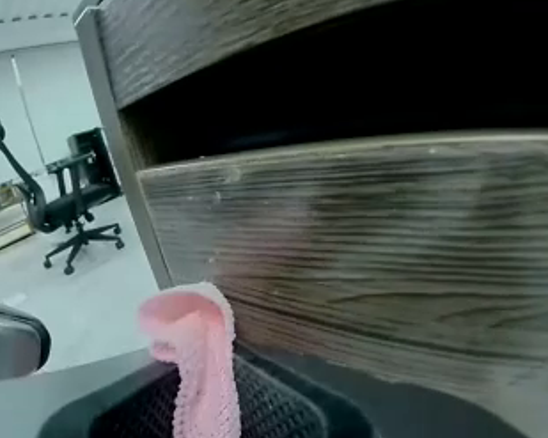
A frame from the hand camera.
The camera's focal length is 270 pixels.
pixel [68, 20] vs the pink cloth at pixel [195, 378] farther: pixel [68, 20]
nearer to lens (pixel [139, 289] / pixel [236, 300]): pixel [236, 300]
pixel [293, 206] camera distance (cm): 8.2
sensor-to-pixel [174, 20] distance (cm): 7.1
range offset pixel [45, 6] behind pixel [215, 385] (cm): 207.0
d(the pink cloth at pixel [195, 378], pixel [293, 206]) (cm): 5.6
